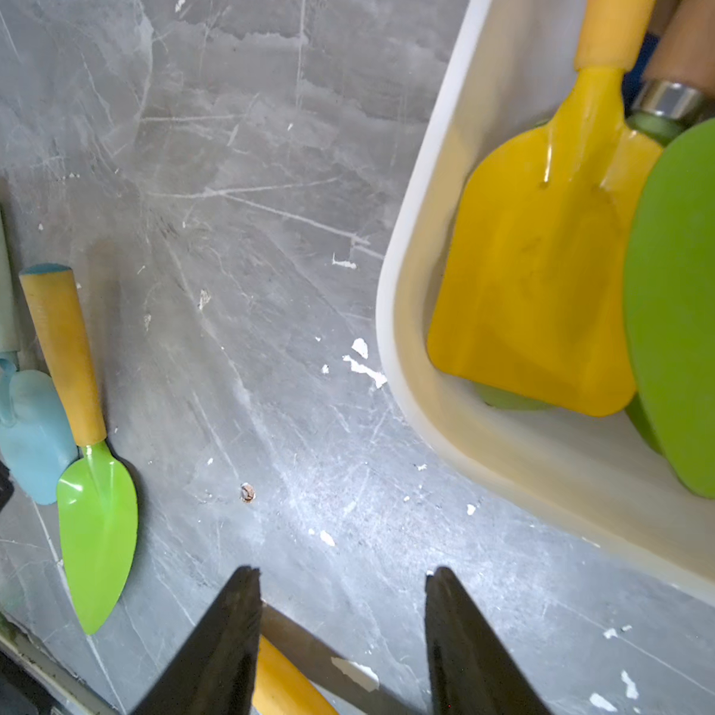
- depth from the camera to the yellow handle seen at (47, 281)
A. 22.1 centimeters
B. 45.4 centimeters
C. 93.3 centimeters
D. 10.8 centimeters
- A
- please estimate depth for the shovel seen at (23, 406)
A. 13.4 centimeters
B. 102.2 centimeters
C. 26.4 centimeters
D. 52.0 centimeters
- C
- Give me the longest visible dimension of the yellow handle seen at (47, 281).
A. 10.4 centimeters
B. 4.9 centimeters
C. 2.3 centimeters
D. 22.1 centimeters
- A
